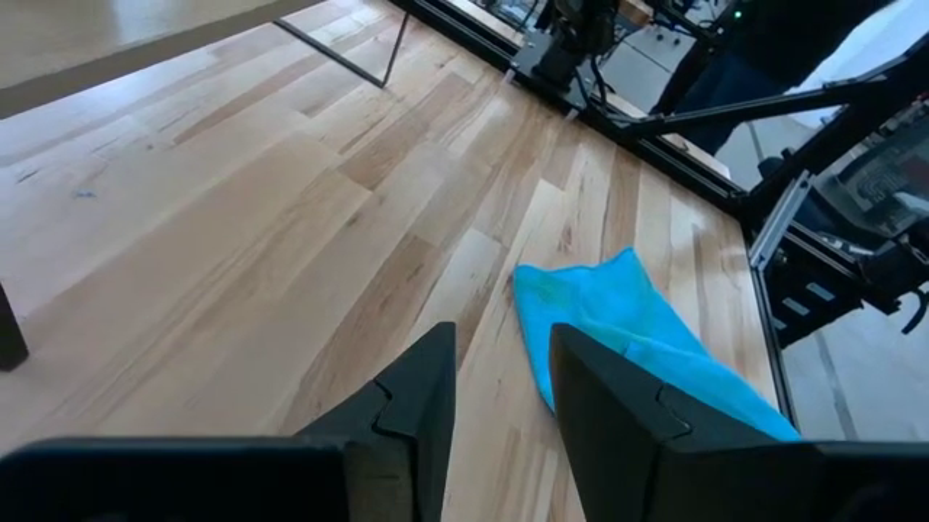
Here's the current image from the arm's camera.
### Give me the side offset to the light blue cloth @ x=601, y=297, measured from the fingertips.
114 millimeters right

### remaining fingertip advance to the light blue cloth @ x=601, y=297?
roughly 306 millimeters

